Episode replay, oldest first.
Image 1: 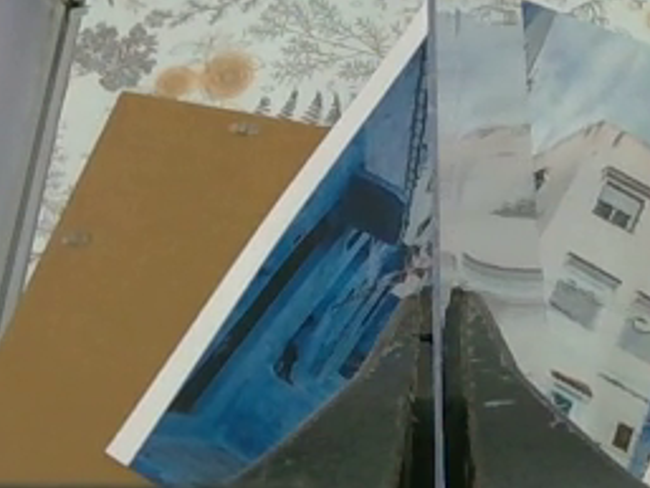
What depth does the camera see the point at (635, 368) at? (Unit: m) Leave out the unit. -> 0.546
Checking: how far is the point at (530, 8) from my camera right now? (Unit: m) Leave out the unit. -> 0.666
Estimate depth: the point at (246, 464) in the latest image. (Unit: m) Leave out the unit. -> 0.593
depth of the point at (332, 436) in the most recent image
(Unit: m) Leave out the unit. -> 0.094
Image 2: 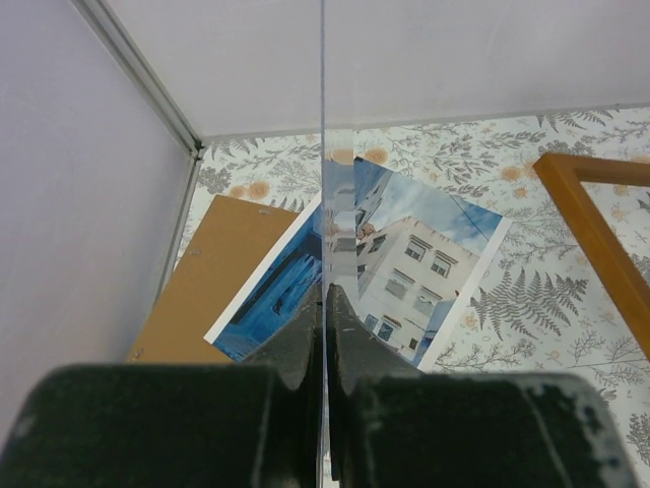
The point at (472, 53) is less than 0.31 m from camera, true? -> no
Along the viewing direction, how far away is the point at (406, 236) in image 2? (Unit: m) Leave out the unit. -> 0.614
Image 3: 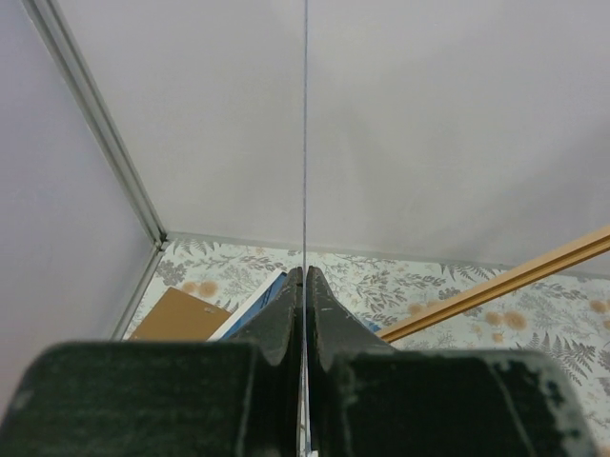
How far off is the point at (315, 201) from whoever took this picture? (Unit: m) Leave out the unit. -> 0.750
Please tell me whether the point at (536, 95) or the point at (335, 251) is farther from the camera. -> point at (335, 251)
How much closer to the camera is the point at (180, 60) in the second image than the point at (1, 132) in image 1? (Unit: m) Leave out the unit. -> 0.117
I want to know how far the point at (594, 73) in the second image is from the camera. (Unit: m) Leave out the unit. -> 0.618
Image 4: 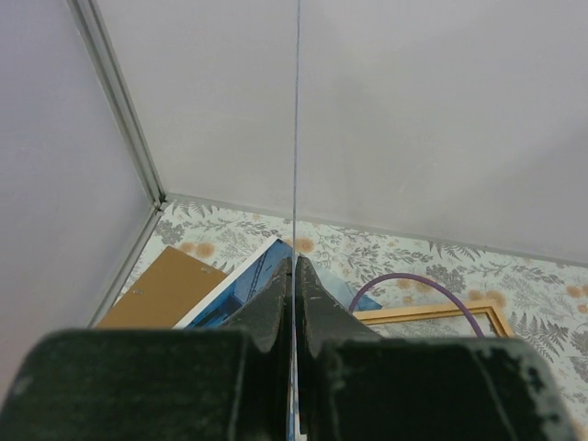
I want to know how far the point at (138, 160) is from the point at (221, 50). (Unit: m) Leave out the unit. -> 0.336
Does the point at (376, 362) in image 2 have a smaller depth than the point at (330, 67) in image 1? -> yes
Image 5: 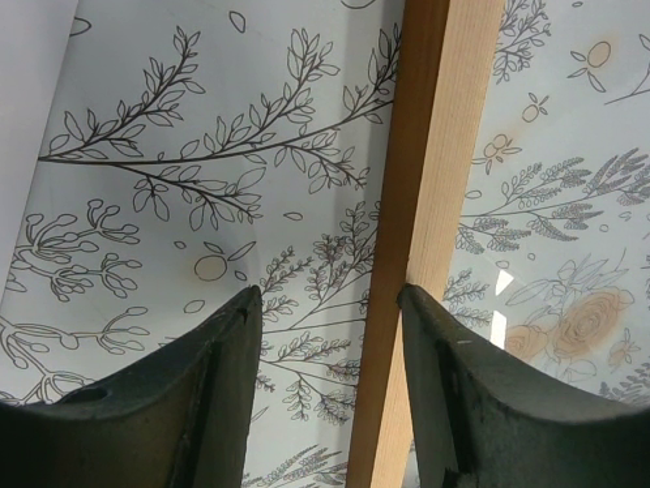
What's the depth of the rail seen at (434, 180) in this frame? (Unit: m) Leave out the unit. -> 0.133
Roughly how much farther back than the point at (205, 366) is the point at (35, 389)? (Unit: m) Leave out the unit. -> 0.056
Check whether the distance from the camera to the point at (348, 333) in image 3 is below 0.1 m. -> yes
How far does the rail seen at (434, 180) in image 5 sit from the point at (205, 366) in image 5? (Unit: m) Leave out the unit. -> 0.075
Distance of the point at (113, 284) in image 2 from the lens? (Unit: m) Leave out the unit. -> 0.622
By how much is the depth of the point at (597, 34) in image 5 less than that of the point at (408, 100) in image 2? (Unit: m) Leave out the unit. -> 0.545
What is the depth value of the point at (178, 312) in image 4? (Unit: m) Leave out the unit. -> 0.679
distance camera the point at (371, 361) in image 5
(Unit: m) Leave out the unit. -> 0.180
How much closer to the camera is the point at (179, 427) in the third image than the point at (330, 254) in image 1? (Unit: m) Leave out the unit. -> 0.601
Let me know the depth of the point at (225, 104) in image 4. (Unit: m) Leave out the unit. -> 0.658
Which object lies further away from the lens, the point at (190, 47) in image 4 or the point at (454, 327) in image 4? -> point at (454, 327) in image 4
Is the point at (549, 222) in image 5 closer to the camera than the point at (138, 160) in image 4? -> yes
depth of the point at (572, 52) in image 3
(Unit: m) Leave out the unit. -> 0.485
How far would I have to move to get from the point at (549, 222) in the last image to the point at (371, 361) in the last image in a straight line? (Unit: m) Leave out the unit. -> 0.083
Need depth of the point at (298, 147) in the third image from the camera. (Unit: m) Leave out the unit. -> 0.660
